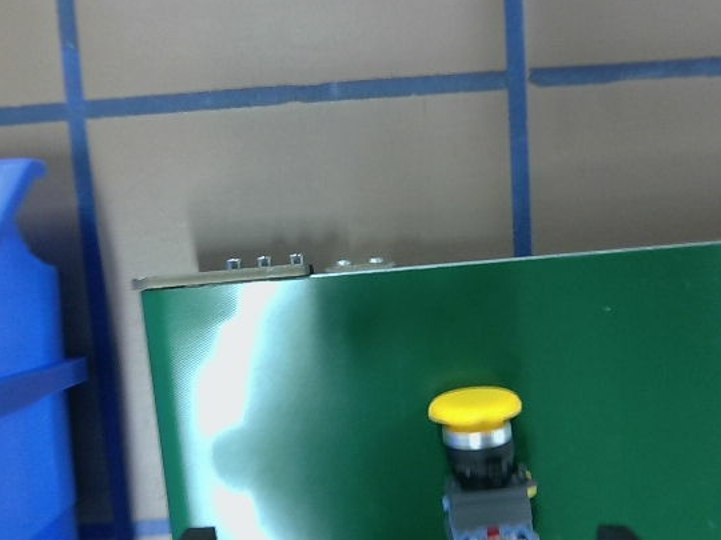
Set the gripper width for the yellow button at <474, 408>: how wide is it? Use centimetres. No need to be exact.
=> 2cm.
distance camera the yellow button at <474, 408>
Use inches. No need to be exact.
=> 11in.
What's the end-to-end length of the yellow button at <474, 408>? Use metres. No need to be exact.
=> 0.04m.
